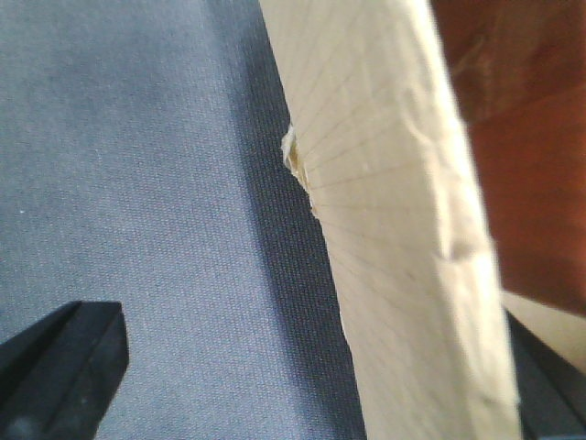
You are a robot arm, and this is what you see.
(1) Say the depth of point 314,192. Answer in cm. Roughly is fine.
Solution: 16
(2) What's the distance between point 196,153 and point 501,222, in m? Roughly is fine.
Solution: 0.16
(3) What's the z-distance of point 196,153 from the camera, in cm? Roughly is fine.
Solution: 26
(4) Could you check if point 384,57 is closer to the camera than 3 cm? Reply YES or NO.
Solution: NO
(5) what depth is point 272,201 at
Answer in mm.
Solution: 256
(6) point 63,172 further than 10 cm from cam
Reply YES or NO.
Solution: YES
